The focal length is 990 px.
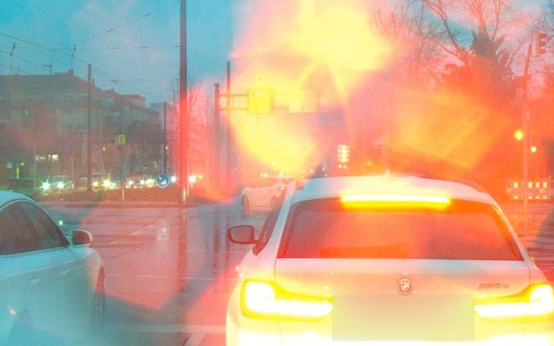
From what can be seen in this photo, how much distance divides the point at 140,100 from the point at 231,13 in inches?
988

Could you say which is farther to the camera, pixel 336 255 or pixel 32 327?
pixel 32 327

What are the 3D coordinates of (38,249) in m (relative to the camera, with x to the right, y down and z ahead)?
(-1.49, 0.46, 6.25)

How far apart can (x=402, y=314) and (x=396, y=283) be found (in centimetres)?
15

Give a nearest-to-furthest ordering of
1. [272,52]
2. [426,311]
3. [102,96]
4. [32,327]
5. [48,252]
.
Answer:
[426,311], [32,327], [48,252], [102,96], [272,52]

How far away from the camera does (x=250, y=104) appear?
69.1 metres

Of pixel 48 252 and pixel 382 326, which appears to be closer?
pixel 382 326

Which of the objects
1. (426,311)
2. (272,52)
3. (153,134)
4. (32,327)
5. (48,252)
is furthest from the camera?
(272,52)

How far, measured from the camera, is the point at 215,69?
69169 millimetres

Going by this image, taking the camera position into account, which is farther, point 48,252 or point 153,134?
point 153,134

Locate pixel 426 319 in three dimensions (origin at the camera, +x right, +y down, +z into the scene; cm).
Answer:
(73, 68, 480)

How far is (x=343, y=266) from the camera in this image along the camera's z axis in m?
4.84

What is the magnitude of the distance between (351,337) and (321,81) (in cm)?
6489

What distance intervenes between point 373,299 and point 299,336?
0.40 meters

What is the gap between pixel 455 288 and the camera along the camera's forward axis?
4.84 meters

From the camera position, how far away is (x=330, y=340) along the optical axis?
4828 millimetres

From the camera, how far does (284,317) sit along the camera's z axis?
4.88m

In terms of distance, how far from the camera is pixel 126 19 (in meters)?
48.6

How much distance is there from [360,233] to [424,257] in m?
0.34

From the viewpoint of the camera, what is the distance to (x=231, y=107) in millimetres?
69361

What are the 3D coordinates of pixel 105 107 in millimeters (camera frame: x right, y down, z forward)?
(-8402, -3084, 48958)

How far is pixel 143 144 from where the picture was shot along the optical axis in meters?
49.2

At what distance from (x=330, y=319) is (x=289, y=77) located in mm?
64807
